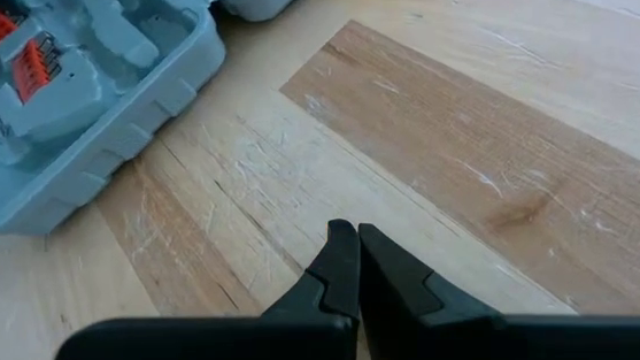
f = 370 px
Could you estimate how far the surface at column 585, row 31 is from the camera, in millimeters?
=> About 117 millimeters from the camera.
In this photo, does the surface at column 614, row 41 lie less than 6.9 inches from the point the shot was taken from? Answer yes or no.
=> Yes
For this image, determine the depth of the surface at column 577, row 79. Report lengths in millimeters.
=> It's roughly 111 millimeters from the lens.
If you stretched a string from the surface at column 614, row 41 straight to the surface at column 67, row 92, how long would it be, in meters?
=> Straight line: 0.199 meters.
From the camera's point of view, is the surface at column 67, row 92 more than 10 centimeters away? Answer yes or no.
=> Yes
